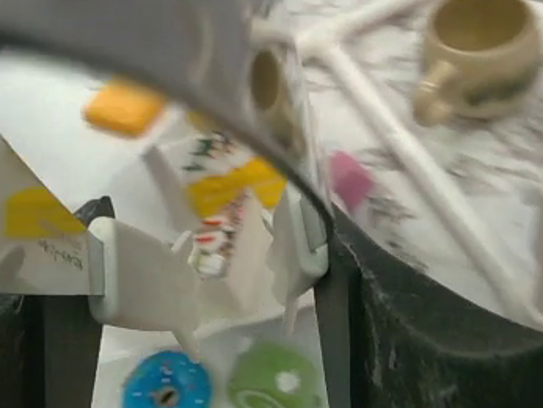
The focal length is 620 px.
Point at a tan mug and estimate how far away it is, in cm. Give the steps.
Location: (496, 29)
Opposite edges: (422, 57), (542, 57)
Apparent size = 542 - 422 = 120 px
Actual size: about 9.3 cm
Distance from the camera = focal length * actual size / apparent size = 620 * 9.3 / 120 = 48.0 cm
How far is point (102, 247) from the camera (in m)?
0.119
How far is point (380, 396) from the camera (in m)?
0.086
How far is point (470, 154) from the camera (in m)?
0.527
